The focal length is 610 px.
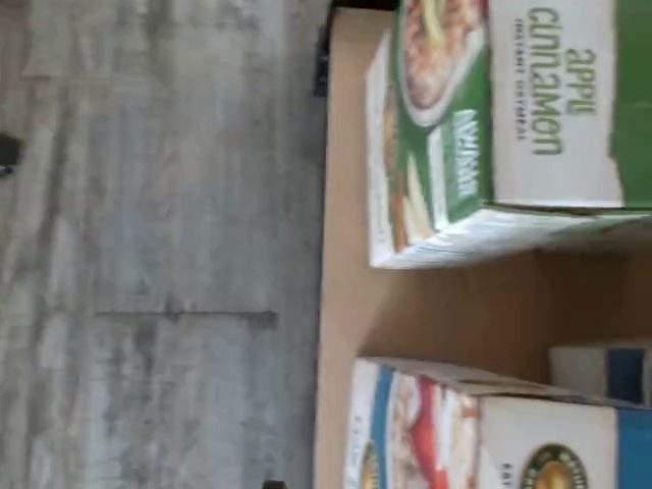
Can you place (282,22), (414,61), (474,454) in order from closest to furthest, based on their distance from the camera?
(474,454)
(414,61)
(282,22)

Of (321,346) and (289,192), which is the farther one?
(289,192)

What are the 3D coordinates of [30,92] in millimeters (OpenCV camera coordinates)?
(-232, -125, 472)

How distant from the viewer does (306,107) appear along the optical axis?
19.05 inches

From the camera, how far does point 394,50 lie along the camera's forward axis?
302 mm

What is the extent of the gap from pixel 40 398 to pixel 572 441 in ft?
1.258

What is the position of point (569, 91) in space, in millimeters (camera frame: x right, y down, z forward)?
(75, -52, 197)

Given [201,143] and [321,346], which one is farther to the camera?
[201,143]

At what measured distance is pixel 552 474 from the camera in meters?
0.179

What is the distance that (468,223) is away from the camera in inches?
8.48

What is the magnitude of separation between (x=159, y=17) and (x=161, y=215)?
0.158 meters

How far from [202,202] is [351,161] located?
13.4 centimetres

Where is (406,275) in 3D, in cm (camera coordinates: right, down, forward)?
(4.6, 1.3, 39.2)

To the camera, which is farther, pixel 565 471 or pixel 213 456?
pixel 213 456

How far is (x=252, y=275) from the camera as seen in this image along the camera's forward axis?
1.519 ft

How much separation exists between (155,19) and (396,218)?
30.3cm

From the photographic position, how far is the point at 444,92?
8.77 inches

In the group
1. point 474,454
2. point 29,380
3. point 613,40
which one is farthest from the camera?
point 29,380

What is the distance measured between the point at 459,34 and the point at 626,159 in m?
0.068

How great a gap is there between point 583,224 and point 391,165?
113 mm

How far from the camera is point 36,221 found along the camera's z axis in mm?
458

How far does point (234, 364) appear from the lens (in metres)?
0.454

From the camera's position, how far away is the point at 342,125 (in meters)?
0.399
